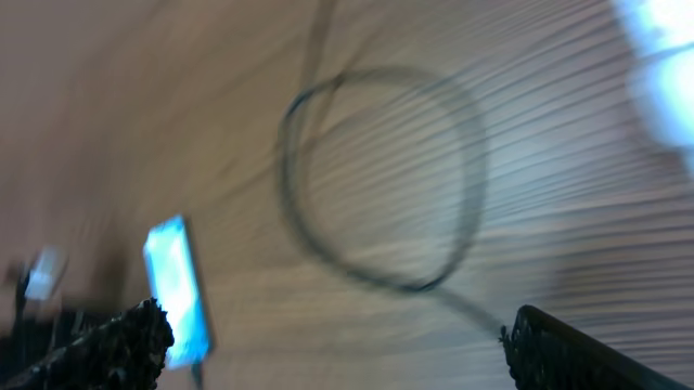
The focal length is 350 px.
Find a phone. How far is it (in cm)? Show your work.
Location: (175, 287)
Edge pixels: (161, 223), (191, 363)
Apparent span = sqrt((191 - 161)^2 + (363 - 223)^2) = 143 px
Physical span ≈ 16.8 cm
Depth = focal length * physical span / apparent span = 350 * 16.8 / 143 = 41.1 cm
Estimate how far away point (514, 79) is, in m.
0.25
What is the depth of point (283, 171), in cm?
34.7
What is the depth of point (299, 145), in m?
0.34
